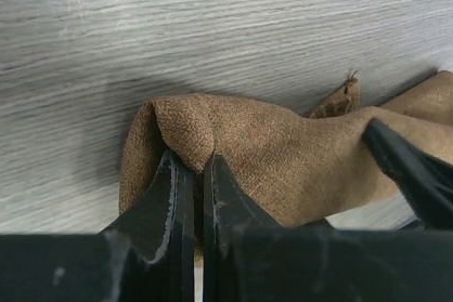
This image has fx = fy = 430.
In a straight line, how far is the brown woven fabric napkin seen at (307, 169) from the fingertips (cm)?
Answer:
6 centimeters
